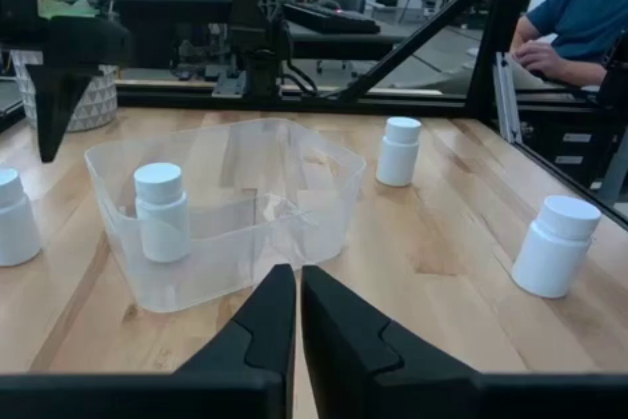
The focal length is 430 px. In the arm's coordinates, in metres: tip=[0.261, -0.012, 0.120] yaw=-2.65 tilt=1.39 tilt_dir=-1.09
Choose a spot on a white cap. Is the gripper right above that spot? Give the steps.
White cap: at (158, 178)
Where the gripper would land: below the picture
Error right in the picture ≈ -0.081 m
Error up in the picture ≈ 0.200 m
Picture right, in the arm's axes = (cos(yaw), sin(yaw)) = (cos(-2.65), sin(-2.65)) = (-0.882, -0.472)
Picture up, in the arm's axes = (-sin(yaw), cos(yaw)) = (0.472, -0.882)
Move = error right * picture right + error up * picture up = -0.081 * (-0.882, -0.472) + 0.200 * (0.472, -0.882) = (0.166, -0.138) m
New position = tip + move = (0.261, -0.012) + (0.166, -0.138) = (0.427, -0.150) m
Length of the move = sqrt(0.166^2 + (-0.138)^2) = 0.216 m
Lined up (within 0.02 m)? 0.216 >= 0.02, so no
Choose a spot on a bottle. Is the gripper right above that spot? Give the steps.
Bottle: at (398, 155)
Where the gripper would land: below the picture
Error right in the picture ≈ 0.149 m
Error up in the picture ≈ 0.358 m
Picture right, in the arm's axes = (cos(yaw), sin(yaw)) = (cos(-2.65), sin(-2.65)) = (-0.882, -0.472)
Picture up, in the arm's axes = (-sin(yaw), cos(yaw)) = (0.472, -0.882)
Move = error right * picture right + error up * picture up = 0.149 * (-0.882, -0.472) + 0.358 * (0.472, -0.882) = (0.038, -0.386) m
New position = tip + move = (0.261, -0.012) + (0.038, -0.386) = (0.299, -0.398) m
Length of the move = sqrt(0.038^2 + (-0.386)^2) = 0.388 m
Lined up (within 0.02 m)? 0.388 >= 0.02, so no
